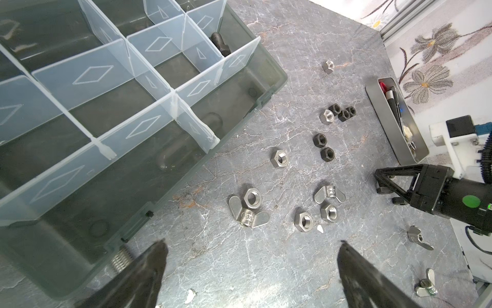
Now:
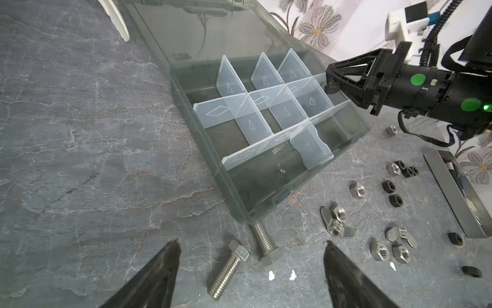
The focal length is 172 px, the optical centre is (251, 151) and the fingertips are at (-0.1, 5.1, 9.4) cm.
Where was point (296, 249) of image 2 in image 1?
[194, 263]
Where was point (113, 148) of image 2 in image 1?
out of view
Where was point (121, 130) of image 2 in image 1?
out of view
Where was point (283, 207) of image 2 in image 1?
[172, 218]
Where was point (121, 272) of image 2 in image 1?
out of view
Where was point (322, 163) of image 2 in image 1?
[212, 147]
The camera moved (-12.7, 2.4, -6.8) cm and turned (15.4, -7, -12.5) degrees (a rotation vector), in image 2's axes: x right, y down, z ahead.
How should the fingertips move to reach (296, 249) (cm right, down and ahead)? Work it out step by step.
Match in image 1: (194, 263)
Lens distortion: small
Without the rotation = (194, 263) rotated by (-15.4, 7, 12.5) degrees = (173, 319)
Disparity in x = 173 - 296 = -123 px
Pixels from centre = 173 - 251 = -78 px
Depth = (focal length · move right - pixels from centre · move ahead) / disparity = (172 · (-12.7) - (-78) · (-6.8)) / (-123) = (-2184.4 - 530.4) / (-123) = -2714.8 / (-123) = 22.1 cm
Right of the camera ≈ 5.8 cm
Down from the camera ≈ 11.7 cm
Offset = (right, down, depth) - fingertips = (5.8, 11.7, 22.1) - (-0.1, 5.1, 9.4) = (5.9, 6.6, 12.7) cm
Would closing now pinch that exact spot? no
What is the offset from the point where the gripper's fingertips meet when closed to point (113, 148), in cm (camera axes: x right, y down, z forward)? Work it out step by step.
Match in image 1: out of view, so can't triangulate
Depth ≈ 19.1 cm
Right of the camera = (x - centre x) · depth / focal length = (113 - 251) · 19.1 / 172 = -15.3 cm
Down from the camera = (y - centre y) · depth / focal length = (148 - 151) · 19.1 / 172 = -0.3 cm
Offset = (right, down, depth) - fingertips = (-15.3, -0.3, 19.1) - (-0.1, 5.1, 9.4) = (-15.2, -5.4, 9.7) cm
Would closing now pinch that exact spot? no
